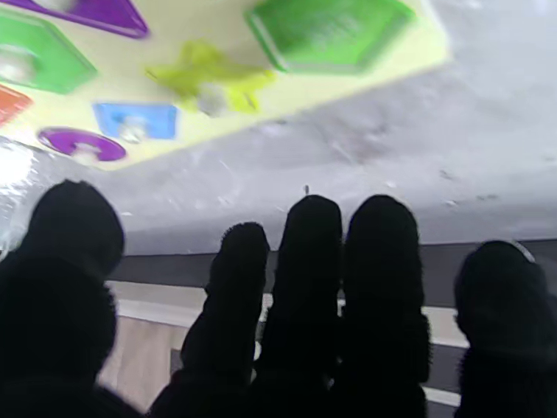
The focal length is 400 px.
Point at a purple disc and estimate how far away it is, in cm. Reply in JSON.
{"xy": [60, 138], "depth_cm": 22.3}
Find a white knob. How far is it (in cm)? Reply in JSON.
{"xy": [12, 60], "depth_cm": 15.5}
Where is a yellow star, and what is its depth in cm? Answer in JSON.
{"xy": [211, 82], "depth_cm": 16.1}
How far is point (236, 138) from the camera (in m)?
0.221
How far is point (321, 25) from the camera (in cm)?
12.6
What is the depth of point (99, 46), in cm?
14.4
